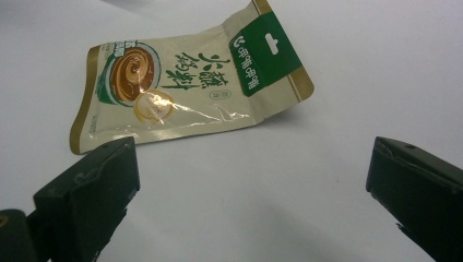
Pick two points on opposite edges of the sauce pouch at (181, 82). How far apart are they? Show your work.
Real span ≈ 17.6 cm
Edge pixels: (78, 113), (294, 50)
Apparent span = √((294 - 78)² + (113 - 50)²) = 225 px
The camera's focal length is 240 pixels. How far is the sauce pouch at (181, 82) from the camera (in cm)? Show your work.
Depth = focal length · real span / apparent span = 240 · 17.6 / 225 = 18.8 cm
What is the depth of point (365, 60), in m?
0.219
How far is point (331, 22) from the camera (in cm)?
25.7
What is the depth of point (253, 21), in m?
0.215
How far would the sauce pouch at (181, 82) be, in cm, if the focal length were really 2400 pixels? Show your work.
Depth = focal length · real span / apparent span = 2400 · 17.6 / 225 = 187.7 cm
